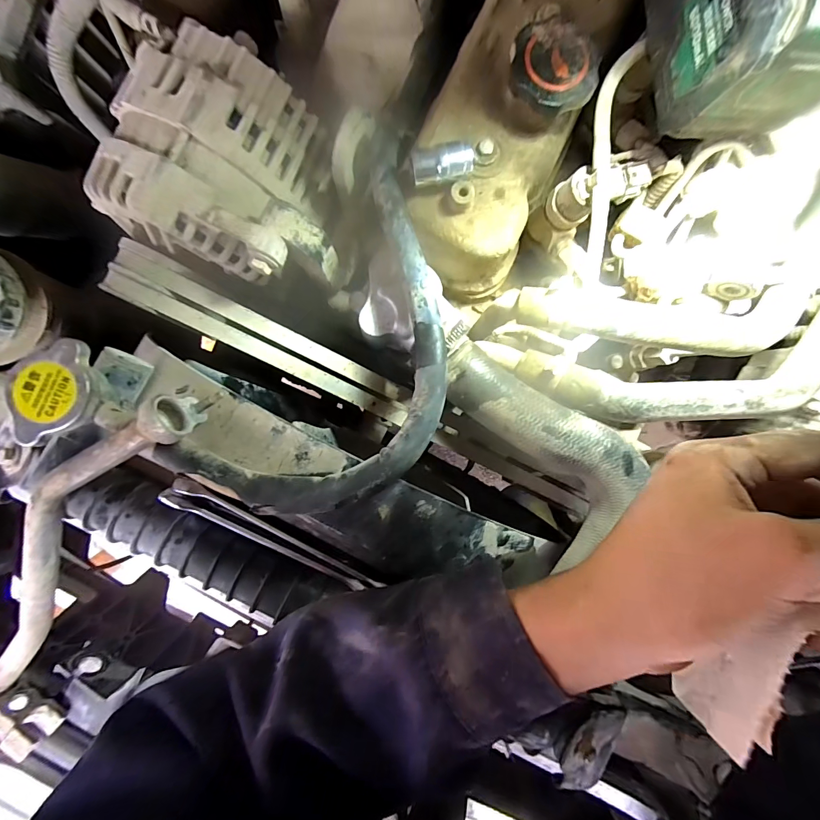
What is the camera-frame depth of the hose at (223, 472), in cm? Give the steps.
Edge pixels: (395, 168), (168, 465)
Physical span across the view: about 22.7 cm
Span in pixels = sqrt((395 - 168)^2 + (465 - 168)^2) = 374 px
Focal length: about 370 px
Distance = focal length * physical span / span in pixels = 370 * 22.7 / 374 = 22.5 cm
